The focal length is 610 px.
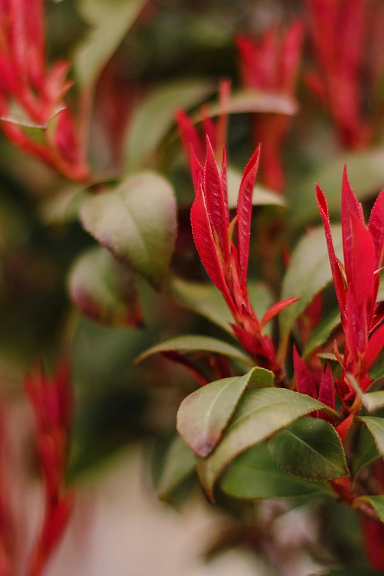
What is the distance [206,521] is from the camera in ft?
3.55

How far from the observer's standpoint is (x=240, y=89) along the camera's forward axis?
0.63 metres

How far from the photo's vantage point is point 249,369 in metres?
0.37

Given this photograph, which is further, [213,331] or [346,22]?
[346,22]

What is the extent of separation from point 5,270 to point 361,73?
53cm

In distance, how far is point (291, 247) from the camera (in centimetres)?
55

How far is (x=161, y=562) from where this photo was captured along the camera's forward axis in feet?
3.23

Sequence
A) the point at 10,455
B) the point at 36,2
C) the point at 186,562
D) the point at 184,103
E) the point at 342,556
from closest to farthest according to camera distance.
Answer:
the point at 36,2, the point at 184,103, the point at 342,556, the point at 10,455, the point at 186,562

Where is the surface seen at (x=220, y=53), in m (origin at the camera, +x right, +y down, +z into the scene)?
(0.03, -0.24, 0.62)

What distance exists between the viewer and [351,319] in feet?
0.98

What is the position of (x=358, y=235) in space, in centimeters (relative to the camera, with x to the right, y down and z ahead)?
(8, -2, 28)

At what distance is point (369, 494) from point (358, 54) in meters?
0.42

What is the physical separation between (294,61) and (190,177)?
0.46 ft

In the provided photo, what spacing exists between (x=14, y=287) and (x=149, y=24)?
1.22 ft

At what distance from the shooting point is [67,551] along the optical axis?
901mm

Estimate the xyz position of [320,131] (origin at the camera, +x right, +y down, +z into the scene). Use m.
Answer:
(0.16, -0.20, 0.75)

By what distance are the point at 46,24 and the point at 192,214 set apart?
1.48ft

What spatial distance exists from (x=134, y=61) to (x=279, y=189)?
30 centimetres

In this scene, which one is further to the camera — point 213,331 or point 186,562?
point 186,562

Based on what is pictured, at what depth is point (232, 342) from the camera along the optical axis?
1.40ft

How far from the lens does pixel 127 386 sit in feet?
2.32

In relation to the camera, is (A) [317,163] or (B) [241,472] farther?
(A) [317,163]

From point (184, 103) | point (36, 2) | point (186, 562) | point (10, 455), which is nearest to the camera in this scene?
point (36, 2)
